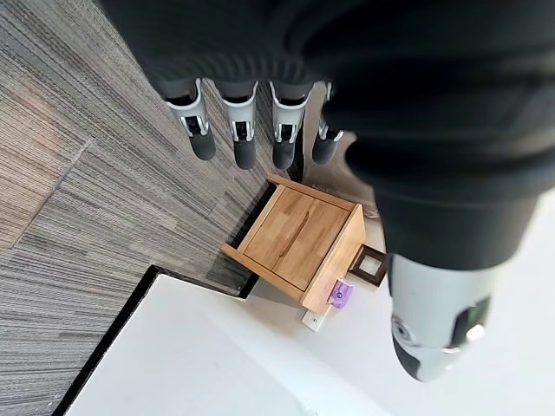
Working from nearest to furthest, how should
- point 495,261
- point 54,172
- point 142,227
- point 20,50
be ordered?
point 495,261 < point 20,50 < point 54,172 < point 142,227

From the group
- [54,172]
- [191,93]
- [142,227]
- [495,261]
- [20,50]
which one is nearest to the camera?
[495,261]

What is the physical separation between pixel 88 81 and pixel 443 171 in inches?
26.70

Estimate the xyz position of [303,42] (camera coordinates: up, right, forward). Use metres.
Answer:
(0.038, 0.004, 0.057)

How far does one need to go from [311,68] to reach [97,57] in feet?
2.14

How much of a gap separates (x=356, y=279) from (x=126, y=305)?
0.76 meters

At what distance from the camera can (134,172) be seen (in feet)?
2.17

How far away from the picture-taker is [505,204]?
2.07 inches

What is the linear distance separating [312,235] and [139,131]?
0.56 metres

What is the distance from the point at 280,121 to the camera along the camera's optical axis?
0.15 m

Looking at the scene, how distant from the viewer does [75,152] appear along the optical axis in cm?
55.3

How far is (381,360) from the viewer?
883mm

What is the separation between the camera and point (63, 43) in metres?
0.48

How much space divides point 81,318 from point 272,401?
21.13 inches

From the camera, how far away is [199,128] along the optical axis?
0.14 metres

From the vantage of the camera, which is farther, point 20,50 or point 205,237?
point 205,237

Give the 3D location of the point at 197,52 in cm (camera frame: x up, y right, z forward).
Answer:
(4.2, -2.1, 6.7)

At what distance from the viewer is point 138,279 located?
0.78 meters

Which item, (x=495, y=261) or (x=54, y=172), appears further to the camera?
(x=54, y=172)

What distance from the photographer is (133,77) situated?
579 mm

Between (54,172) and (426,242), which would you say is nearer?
(426,242)

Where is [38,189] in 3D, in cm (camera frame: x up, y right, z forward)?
(6.7, -48.1, 53.4)

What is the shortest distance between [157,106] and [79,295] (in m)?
0.51
